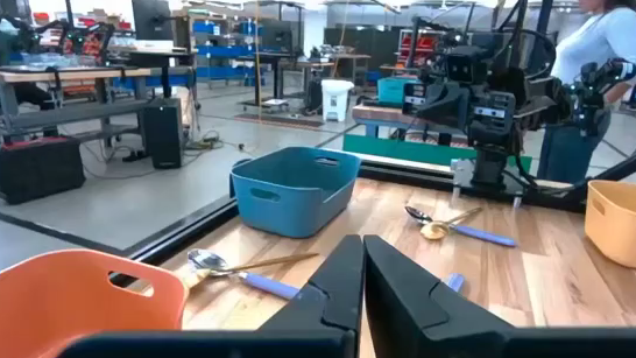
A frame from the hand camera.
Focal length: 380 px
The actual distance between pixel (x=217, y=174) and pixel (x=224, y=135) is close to 53 inches.
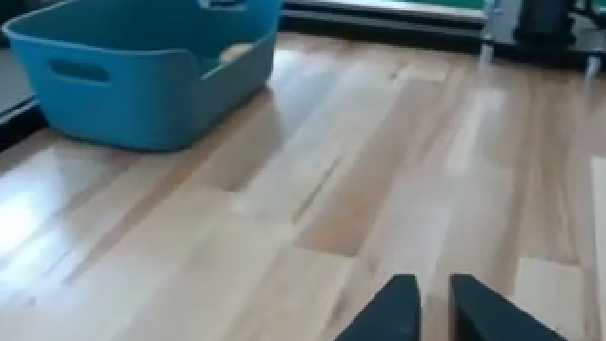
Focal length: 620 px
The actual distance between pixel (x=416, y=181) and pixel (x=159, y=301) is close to 7 inches.
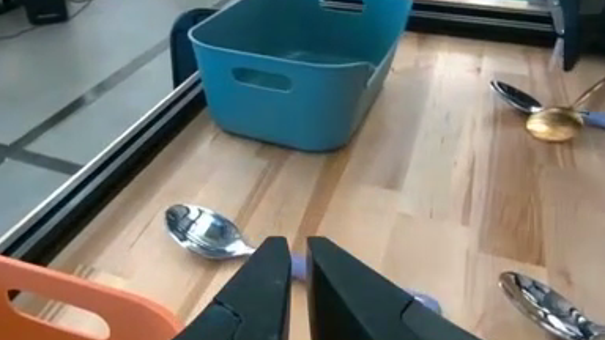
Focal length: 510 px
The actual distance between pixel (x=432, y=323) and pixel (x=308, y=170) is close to 13 inches.
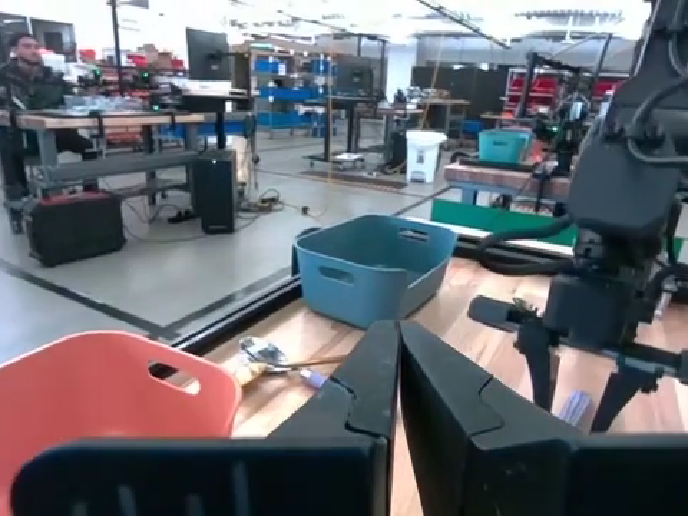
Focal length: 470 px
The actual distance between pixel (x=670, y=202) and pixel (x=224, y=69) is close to 173 inches.
